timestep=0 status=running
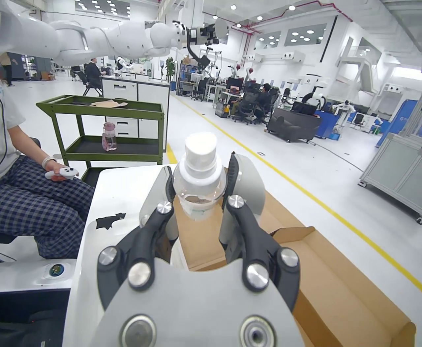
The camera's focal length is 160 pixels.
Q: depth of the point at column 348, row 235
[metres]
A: 1.31
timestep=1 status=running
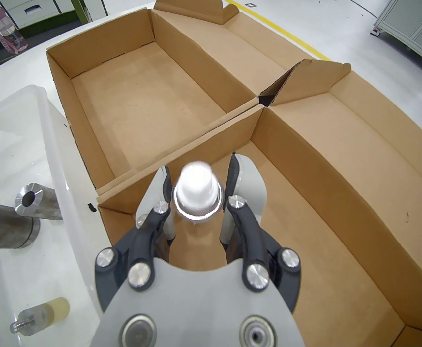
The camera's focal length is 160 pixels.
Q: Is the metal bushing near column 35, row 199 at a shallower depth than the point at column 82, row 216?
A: No
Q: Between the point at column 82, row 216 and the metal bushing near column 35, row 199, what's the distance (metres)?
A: 0.10
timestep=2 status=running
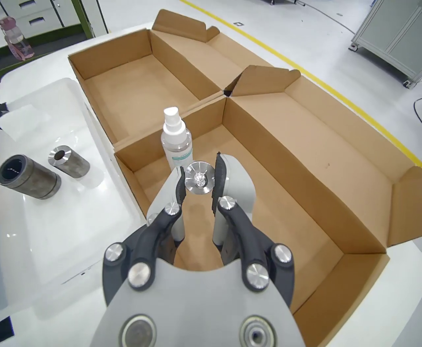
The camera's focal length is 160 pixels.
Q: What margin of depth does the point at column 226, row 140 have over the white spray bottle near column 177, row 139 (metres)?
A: 0.13
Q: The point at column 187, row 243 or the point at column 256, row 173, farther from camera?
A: point at column 256, row 173
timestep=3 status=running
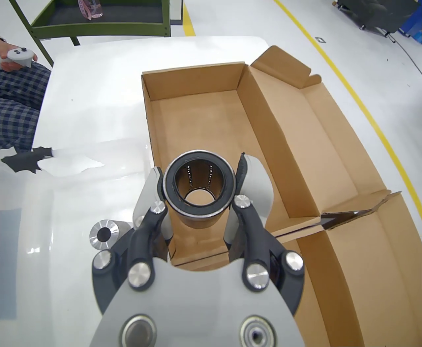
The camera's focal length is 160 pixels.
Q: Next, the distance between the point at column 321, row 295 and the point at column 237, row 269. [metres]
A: 0.28
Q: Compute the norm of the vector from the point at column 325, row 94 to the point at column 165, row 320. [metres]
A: 0.53
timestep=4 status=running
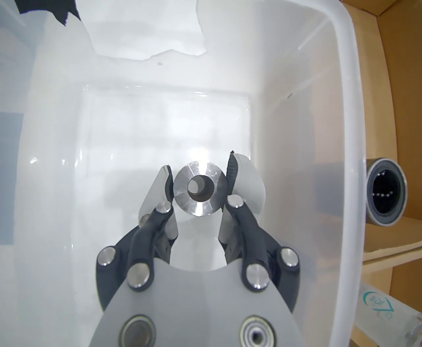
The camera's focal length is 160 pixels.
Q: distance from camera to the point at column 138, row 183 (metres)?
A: 0.15
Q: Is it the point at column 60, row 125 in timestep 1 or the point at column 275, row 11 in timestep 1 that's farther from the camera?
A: point at column 275, row 11 in timestep 1
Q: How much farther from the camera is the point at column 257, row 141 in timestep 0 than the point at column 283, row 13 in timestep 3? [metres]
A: 1.36
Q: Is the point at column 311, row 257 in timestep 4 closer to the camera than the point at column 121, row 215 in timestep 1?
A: Yes
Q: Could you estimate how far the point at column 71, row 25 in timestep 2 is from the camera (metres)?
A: 0.86
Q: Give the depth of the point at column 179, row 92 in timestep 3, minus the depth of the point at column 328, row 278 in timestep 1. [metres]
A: 0.17
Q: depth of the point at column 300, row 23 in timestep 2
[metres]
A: 2.04
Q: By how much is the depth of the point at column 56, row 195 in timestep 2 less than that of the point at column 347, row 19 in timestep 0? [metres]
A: 3.22
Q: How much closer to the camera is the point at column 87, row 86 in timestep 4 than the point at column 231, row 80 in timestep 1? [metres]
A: 0.07
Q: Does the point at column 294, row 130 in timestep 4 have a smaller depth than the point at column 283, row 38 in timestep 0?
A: Yes
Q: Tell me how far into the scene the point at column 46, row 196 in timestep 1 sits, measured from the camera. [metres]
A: 0.17
